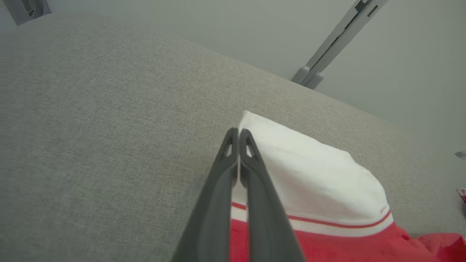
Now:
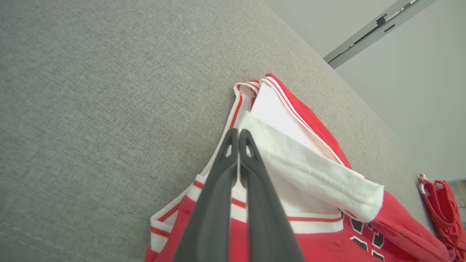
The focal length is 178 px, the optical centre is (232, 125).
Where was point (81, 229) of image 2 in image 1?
out of view
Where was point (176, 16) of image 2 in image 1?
[60, 203]
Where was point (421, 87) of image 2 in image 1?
[428, 60]
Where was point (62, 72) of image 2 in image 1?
out of view
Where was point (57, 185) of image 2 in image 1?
out of view
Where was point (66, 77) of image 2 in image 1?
out of view
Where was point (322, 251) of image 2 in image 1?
out of view
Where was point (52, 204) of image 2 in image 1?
out of view
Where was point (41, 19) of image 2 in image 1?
out of view
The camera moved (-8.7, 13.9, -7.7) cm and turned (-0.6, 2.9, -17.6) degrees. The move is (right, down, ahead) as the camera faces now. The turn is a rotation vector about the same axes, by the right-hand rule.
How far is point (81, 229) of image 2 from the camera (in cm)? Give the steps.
Same point in image 1: out of view, so can't triangulate
Depth by eye ≈ 10.9 cm
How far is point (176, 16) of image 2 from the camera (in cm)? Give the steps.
Same point in image 1: (60, 203)
Lens distortion: too large to triangulate
Depth by eye ≈ 20.0 cm
